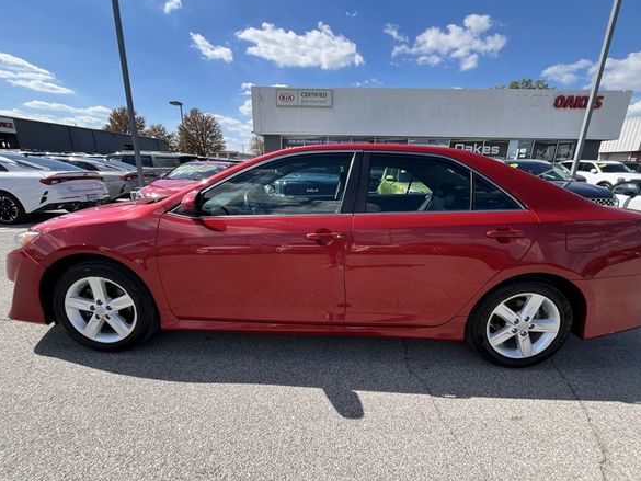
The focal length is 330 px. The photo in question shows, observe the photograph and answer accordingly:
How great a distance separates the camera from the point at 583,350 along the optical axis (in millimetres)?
2772

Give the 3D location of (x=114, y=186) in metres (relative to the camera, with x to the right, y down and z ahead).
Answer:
(-6.37, -1.66, 10.37)

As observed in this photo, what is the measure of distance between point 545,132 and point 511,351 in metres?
23.3

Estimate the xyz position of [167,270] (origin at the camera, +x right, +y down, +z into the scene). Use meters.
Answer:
(-1.14, 0.22, 2.48)

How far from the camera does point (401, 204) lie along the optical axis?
2.45 meters

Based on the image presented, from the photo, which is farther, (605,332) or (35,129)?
(35,129)

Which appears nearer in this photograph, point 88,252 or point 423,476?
point 423,476

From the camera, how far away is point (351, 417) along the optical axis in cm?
204

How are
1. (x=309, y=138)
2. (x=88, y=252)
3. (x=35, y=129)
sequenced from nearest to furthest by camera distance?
(x=88, y=252), (x=309, y=138), (x=35, y=129)

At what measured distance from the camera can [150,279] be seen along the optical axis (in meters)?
2.51

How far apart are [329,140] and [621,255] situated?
63.8 ft

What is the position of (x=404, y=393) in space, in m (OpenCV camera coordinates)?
(0.59, 1.07, 2.25)

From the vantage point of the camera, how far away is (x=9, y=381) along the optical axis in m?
2.35

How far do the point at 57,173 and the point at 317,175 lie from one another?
25.1ft

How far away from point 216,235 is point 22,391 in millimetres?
1651

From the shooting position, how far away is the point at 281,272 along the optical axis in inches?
93.5

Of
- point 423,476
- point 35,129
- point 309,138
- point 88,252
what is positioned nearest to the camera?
point 423,476

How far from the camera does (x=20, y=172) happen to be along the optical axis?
7.49 m

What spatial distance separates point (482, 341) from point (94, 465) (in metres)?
2.57

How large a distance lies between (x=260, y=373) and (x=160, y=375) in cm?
73

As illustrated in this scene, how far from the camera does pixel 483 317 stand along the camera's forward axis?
244cm

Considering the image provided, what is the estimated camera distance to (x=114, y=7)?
769 cm
